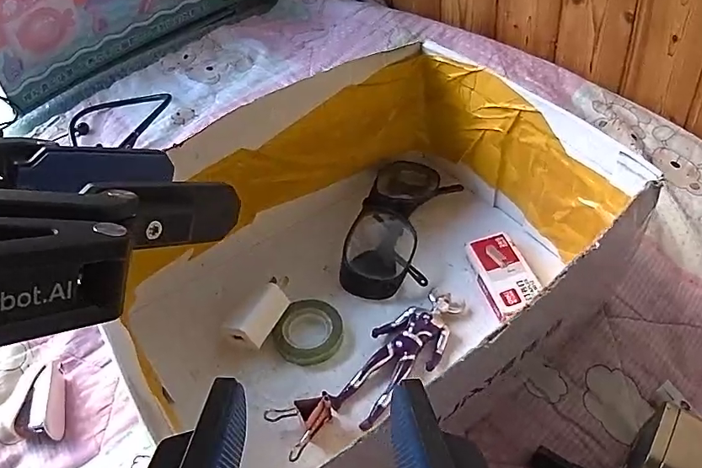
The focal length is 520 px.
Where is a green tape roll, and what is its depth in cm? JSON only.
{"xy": [312, 333], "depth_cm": 35.5}
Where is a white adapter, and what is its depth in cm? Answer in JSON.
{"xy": [255, 322], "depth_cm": 34.0}
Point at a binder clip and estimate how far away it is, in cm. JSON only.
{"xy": [314, 416], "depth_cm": 29.2}
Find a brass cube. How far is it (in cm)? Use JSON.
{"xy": [679, 459], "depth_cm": 21.9}
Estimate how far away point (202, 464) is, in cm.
9.0
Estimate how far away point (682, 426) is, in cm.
23.1
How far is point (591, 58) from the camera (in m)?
0.519
